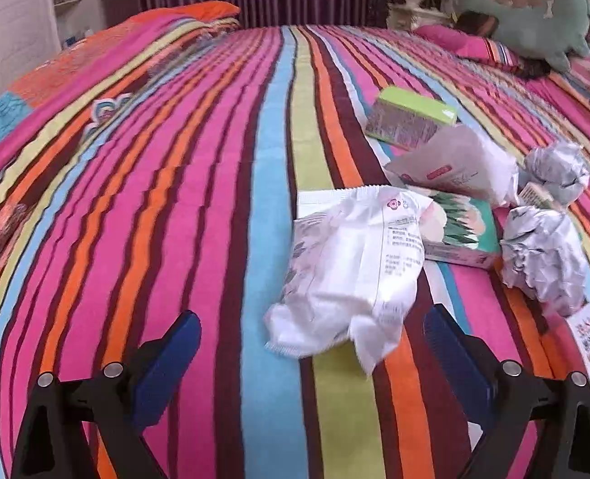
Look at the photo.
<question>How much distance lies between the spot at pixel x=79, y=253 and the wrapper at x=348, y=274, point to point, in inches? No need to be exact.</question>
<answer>9</answer>
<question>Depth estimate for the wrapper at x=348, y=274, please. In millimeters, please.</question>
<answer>125</answer>
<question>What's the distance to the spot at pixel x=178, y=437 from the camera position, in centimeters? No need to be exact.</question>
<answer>11</answer>
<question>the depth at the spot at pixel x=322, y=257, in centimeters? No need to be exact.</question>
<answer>14</answer>
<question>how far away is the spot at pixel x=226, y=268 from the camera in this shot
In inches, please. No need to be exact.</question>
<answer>7</answer>
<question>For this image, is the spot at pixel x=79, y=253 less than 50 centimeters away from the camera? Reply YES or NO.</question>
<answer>YES</answer>
